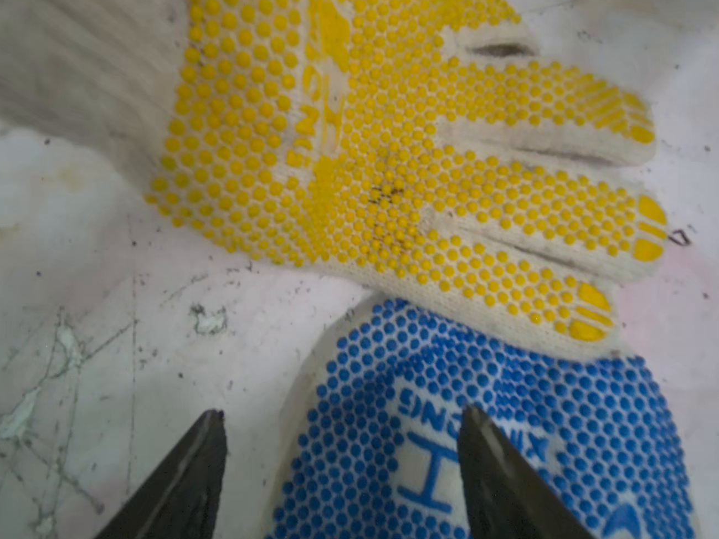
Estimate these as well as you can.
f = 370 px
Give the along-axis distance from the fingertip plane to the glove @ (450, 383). 0.020 m
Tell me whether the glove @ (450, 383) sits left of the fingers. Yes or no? no
